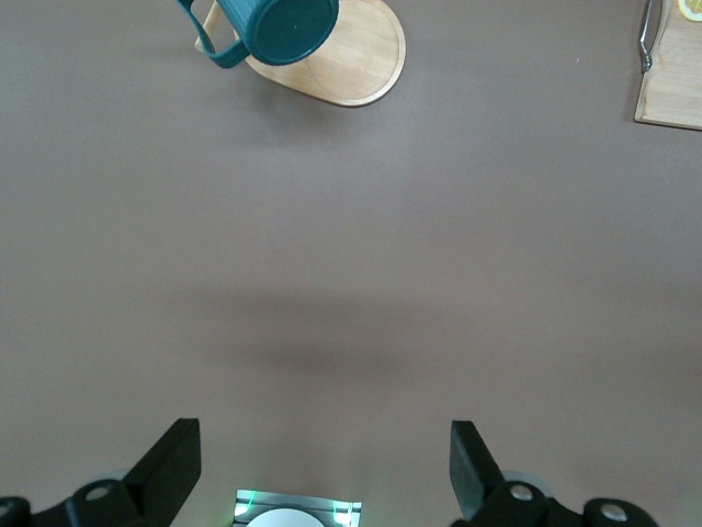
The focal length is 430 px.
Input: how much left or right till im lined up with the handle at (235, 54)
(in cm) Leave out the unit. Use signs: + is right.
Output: -8.1
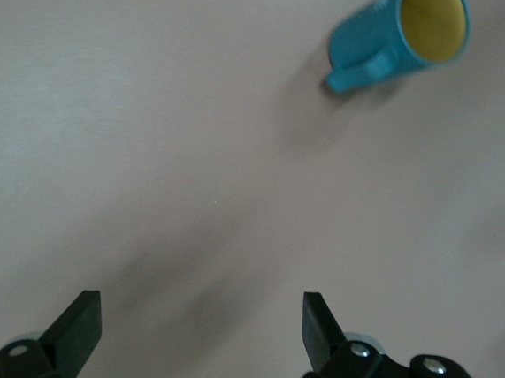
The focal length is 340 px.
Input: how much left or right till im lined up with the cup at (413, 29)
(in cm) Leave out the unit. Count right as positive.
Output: +18.7
